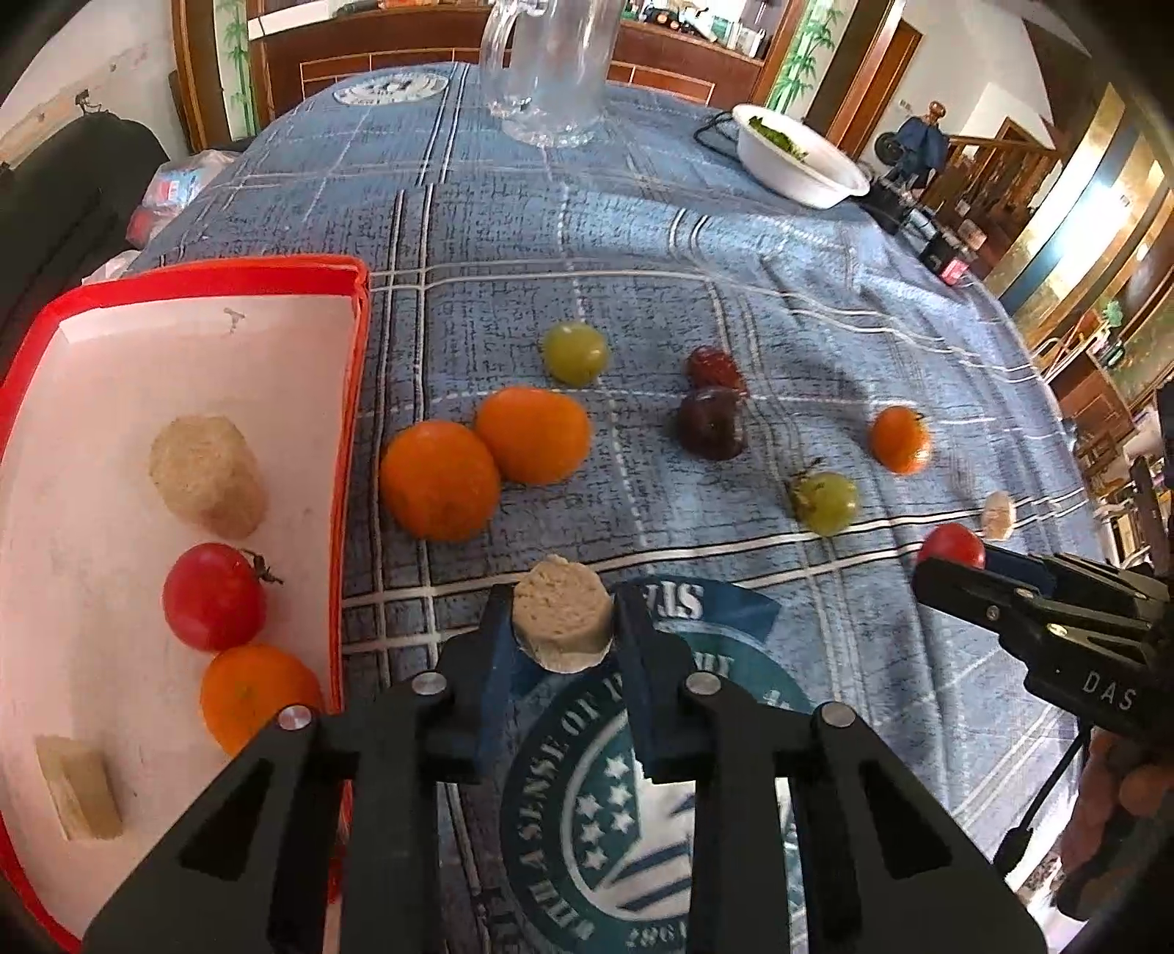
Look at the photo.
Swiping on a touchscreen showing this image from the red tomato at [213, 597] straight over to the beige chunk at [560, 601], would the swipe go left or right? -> right
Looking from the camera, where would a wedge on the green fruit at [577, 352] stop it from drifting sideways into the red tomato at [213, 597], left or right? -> left
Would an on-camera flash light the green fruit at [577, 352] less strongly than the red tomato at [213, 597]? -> yes
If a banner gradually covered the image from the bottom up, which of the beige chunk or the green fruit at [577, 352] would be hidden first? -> the beige chunk
